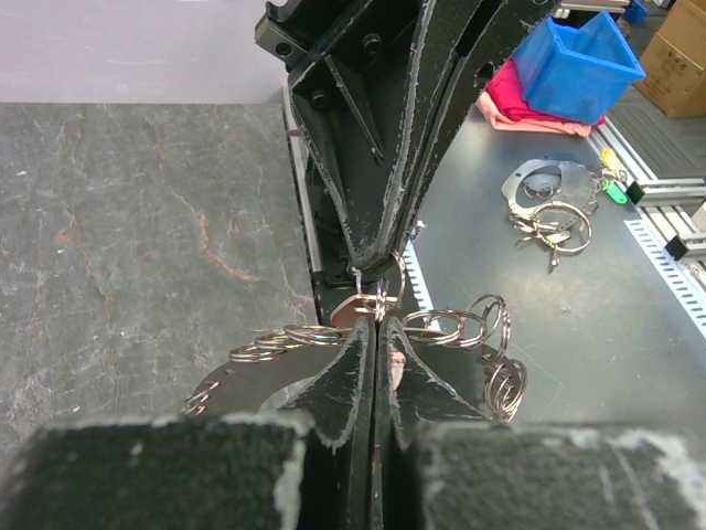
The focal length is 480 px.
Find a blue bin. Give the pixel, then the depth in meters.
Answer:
[576, 66], 0.712 meters

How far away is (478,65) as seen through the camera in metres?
0.16

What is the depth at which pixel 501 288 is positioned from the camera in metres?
0.57

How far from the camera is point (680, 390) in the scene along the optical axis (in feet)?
1.67

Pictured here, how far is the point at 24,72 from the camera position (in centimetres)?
69.9

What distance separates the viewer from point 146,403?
44.3 cm

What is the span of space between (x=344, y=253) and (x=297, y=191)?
12.7 centimetres

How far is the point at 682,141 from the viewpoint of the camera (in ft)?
7.77

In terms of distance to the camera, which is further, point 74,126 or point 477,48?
point 74,126

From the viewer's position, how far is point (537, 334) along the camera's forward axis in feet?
1.76

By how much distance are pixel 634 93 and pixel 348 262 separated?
9.299ft

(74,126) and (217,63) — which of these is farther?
(217,63)

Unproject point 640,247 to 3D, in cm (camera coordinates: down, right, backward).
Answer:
(-2.4, 40.8, -64.7)

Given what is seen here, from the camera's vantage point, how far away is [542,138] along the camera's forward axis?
785 millimetres

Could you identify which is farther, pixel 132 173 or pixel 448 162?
pixel 448 162

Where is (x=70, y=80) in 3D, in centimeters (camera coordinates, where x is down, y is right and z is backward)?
(-26.9, -41.1, -71.7)

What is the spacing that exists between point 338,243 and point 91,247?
275 millimetres

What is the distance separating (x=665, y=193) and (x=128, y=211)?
2.502 feet

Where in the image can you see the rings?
(457, 326)
